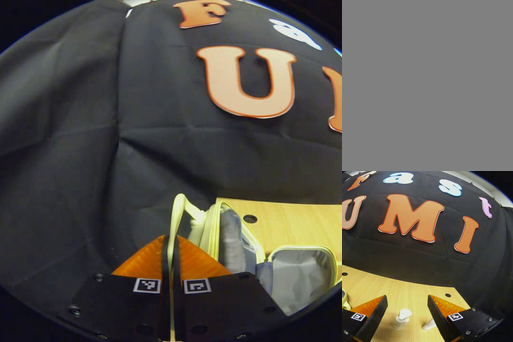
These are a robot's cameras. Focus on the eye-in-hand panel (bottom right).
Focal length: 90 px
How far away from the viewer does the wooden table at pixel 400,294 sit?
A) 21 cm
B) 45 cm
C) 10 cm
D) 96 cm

B)

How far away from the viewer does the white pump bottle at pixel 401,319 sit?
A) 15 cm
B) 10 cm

A)

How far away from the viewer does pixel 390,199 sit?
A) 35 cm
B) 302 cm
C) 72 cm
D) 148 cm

A)

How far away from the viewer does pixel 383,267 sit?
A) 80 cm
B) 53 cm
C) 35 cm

B)

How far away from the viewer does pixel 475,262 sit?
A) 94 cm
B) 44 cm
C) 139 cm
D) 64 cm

D)

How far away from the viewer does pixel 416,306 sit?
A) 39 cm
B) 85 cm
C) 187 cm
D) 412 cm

A)

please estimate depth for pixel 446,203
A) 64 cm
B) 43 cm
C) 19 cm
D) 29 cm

B)

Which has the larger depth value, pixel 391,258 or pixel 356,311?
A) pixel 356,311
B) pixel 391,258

B)

